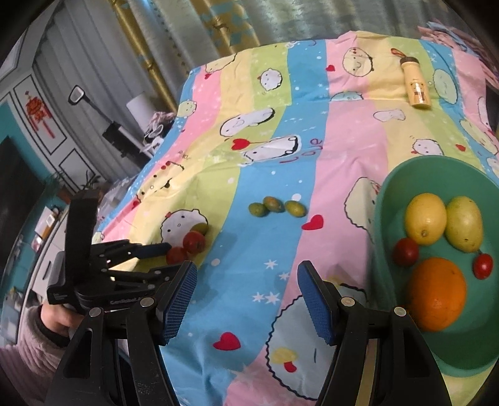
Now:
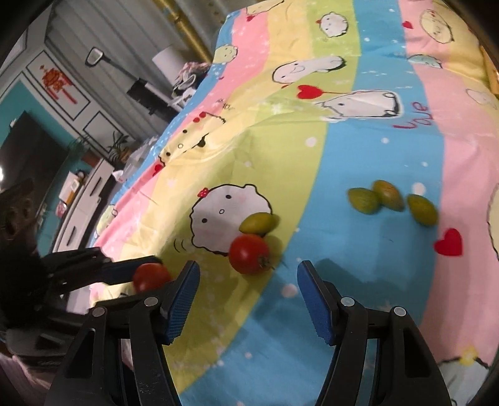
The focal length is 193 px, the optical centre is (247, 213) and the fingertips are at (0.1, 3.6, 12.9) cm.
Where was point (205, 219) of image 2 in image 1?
[169, 229]
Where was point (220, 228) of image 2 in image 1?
[178, 234]
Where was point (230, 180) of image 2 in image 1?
[184, 207]
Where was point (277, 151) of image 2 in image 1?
[212, 188]
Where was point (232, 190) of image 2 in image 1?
[185, 212]
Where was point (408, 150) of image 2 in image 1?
[288, 175]
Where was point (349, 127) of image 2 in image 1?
[253, 168]
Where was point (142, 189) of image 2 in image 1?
[124, 218]
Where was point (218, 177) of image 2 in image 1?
[177, 206]
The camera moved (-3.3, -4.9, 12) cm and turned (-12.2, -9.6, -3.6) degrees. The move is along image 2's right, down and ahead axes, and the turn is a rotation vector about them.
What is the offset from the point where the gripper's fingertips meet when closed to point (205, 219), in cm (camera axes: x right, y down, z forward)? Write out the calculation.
Match in image 1: (169, 229)
Lens distortion: small
Without the rotation = (169, 229) rotated by (12.2, 9.6, 3.6) degrees = (205, 184)
Shift in y = 184 - 219 = -35 px
Pixels from centre = 184 - 213 = -29 px
Depth = (focal length * move down - pixels from centre * move ahead) / shift = (193 * (-4.9) - (-29) * 12) / (-35) = (-945.7 - (-348)) / (-35) = -597.7 / (-35) = 17.1 cm
Right of the camera = (x - centre x) * depth / focal length = (205 - 247) * 17.1 / 193 = -3.7 cm
Down from the camera = (y - centre y) * depth / focal length = (219 - 213) * 17.1 / 193 = 0.5 cm
Offset = (right, down, depth) - fingertips = (-3.7, 0.5, 17.1) - (0.1, 3.6, 12.9) = (-3.8, -3.1, 4.2) cm
If I closed now, would that point be between the fingertips? no
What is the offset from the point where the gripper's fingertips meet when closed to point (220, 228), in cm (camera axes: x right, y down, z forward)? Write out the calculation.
Match in image 1: (178, 234)
Lens distortion: small
Without the rotation = (178, 234) rotated by (12.2, 9.6, 3.6) degrees = (213, 189)
Shift in y = 189 - 228 = -39 px
Pixels from centre = 189 - 213 = -24 px
Depth = (focal length * move down - pixels from centre * move ahead) / shift = (193 * (-4.9) - (-24) * 12) / (-39) = (-945.7 - (-288)) / (-39) = -657.7 / (-39) = 16.9 cm
Right of the camera = (x - centre x) * depth / focal length = (220 - 247) * 16.9 / 193 = -2.4 cm
Down from the camera = (y - centre y) * depth / focal length = (228 - 213) * 16.9 / 193 = 1.3 cm
Offset = (right, down, depth) - fingertips = (-2.4, 1.3, 16.9) - (0.1, 3.6, 12.9) = (-2.5, -2.3, 4.0) cm
If I closed now, would that point be between the fingertips? no
